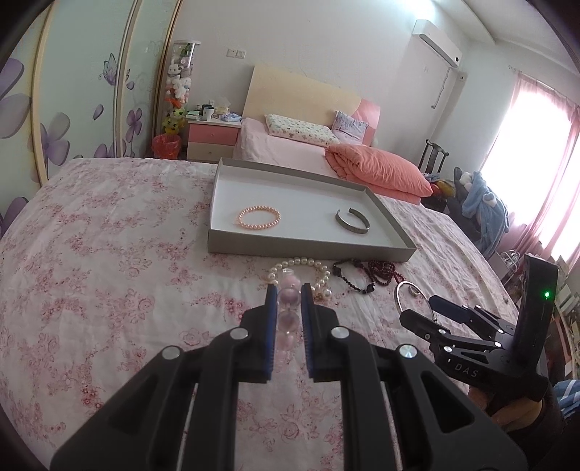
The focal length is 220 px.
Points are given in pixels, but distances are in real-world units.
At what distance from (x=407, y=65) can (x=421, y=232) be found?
2634 mm

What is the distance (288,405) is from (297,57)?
7.770 ft

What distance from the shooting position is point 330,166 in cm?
151.8

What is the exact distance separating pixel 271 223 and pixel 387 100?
264.9cm

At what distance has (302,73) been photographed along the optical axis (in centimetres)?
174.5

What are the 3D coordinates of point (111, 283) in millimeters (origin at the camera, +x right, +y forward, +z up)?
(-181, 170, -48)

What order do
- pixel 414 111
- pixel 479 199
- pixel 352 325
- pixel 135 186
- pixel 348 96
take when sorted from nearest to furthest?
1. pixel 352 325
2. pixel 135 186
3. pixel 479 199
4. pixel 348 96
5. pixel 414 111

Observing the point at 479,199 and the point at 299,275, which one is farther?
the point at 479,199

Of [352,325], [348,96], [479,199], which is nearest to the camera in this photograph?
[352,325]

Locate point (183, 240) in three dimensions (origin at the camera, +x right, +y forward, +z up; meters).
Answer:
(-0.127, 0.247, -0.004)

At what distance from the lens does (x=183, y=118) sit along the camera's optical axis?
1.586m

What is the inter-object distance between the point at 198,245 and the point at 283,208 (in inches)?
6.19

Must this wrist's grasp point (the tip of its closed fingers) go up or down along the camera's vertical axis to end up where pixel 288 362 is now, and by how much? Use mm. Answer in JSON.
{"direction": "down", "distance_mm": 78}

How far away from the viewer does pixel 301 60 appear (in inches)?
64.93

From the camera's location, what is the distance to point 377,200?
44.0 cm

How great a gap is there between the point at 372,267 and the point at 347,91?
228.5 cm

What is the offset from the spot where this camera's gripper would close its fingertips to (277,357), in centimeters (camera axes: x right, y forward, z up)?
(-1.0, 4.7, -7.3)

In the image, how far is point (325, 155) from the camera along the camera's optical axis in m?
1.616

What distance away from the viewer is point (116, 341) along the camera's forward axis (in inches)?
5.22

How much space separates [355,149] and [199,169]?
1.208 metres

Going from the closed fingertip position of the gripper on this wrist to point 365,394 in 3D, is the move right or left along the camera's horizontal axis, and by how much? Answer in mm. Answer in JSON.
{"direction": "right", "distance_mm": 21}

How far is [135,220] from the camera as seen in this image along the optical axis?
0.797 ft

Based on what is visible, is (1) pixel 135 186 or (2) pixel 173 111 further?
(2) pixel 173 111

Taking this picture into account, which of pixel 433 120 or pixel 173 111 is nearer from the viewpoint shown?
pixel 173 111

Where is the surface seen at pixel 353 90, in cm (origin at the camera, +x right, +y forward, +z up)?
(69.3, 195.2, 156.8)

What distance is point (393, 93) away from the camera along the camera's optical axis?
6.640 ft

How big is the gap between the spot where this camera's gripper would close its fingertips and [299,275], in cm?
13.2
